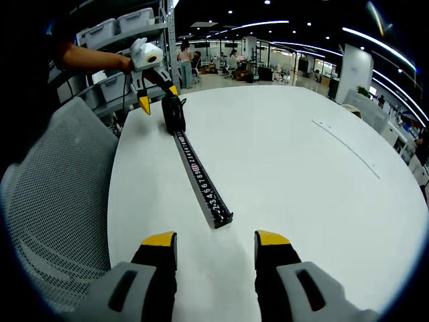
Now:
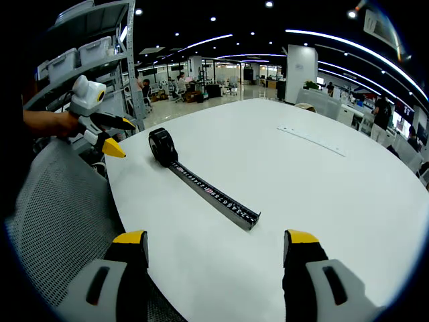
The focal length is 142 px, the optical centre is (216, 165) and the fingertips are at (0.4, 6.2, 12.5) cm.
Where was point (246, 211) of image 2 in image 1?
[220, 205]
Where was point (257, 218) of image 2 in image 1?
[228, 218]
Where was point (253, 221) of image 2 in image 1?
[223, 219]
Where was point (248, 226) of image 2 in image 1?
[214, 224]
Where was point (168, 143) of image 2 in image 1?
[174, 110]
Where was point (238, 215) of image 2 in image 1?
[209, 206]
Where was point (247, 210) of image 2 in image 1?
[221, 203]
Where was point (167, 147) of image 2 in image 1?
[173, 114]
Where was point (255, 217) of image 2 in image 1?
[227, 216]
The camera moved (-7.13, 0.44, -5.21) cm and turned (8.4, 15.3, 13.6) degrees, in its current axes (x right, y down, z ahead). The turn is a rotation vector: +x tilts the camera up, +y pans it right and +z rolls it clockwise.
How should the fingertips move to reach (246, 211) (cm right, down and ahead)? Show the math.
Same point in image 1: (220, 205)
Lens distortion: small
With the camera's turn undone = (220, 205) rotated by (-8.4, -15.3, -13.6) degrees = (194, 232)
Disparity in x = 194 - 246 = -52 px
Pixels from centre = 194 - 216 = -22 px
Depth = (focal length * move right - pixels from centre * move ahead) / disparity = (142 * (-7.13) - (-22) * (-5.21)) / (-52) = (-1012.46 - 114.62) / (-52) = -1127.08 / (-52) = 21.7 cm
Right of the camera ~ 4.7 cm
Down from the camera ~ 7.4 cm
From the fingertips = (right, down, depth) - fingertips = (4.7, 7.4, 21.7) - (0.4, 6.2, 12.5) = (4.3, 1.2, 9.2) cm
Between the fingers? no
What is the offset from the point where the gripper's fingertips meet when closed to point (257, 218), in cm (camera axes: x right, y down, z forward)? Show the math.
Same point in image 1: (228, 218)
Lens distortion: small
With the camera's turn undone = (228, 218) rotated by (-8.4, -15.3, -13.6) degrees = (205, 243)
Disparity in x = 205 - 257 = -52 px
Pixels from centre = 205 - 216 = -11 px
Depth = (focal length * move right - pixels from centre * move ahead) / disparity = (142 * (-7.13) - (-11) * (-5.21)) / (-52) = (-1012.46 - 57.31) / (-52) = -1069.77 / (-52) = 20.6 cm
Right of the camera ~ 6.3 cm
Down from the camera ~ 8.2 cm
From the fingertips = (right, down, depth) - fingertips = (6.3, 8.2, 20.6) - (0.4, 6.2, 12.5) = (5.9, 2.0, 8.1) cm
Between the fingers? no
